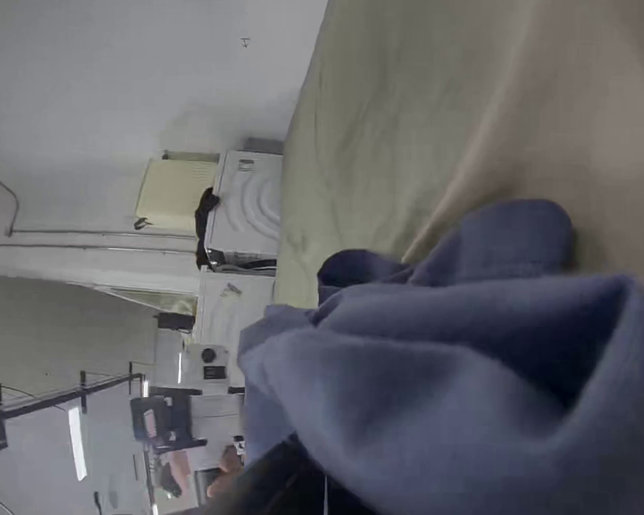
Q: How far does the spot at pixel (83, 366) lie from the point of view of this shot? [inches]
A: ~107.2 inches.
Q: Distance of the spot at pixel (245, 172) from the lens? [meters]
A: ~1.417 meters.
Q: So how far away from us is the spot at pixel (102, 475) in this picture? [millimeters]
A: ~2112 millimeters.
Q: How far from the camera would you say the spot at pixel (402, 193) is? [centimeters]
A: ~13.3 centimeters.
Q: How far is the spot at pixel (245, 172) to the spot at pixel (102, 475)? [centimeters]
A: ~368.0 centimeters.
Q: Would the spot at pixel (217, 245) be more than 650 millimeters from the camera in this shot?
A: Yep.
